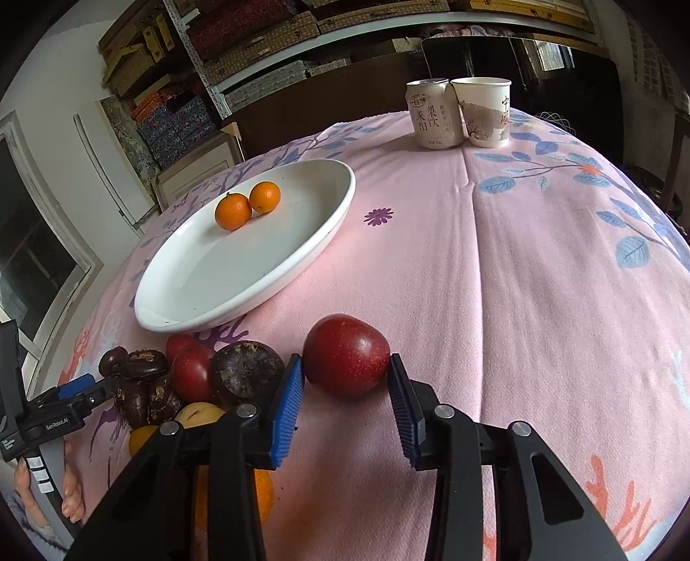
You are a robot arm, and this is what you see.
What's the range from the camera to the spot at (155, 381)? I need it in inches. 6.0 inches
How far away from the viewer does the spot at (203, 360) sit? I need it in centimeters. 13.8 centimeters
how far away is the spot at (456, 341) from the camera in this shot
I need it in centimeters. 12.6 centimeters
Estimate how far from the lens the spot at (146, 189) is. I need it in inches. 45.2 inches
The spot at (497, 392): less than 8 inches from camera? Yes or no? yes
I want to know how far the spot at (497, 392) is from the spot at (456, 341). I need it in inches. 1.4 inches
